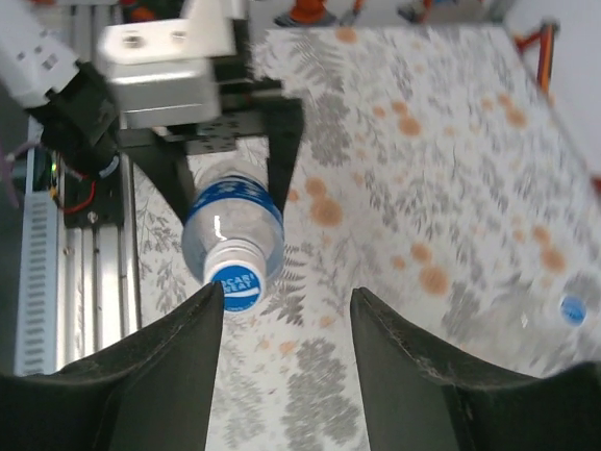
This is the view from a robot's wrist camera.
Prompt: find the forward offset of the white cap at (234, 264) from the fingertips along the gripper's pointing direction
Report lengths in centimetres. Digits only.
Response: 3.4

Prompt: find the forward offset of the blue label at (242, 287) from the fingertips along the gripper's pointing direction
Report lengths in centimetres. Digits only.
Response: 2.7

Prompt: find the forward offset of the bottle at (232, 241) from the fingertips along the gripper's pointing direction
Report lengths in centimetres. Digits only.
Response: 5.4

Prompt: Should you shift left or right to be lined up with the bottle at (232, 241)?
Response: left

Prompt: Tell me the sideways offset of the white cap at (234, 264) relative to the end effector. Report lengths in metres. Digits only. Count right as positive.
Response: -0.025

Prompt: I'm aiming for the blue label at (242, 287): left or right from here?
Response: left

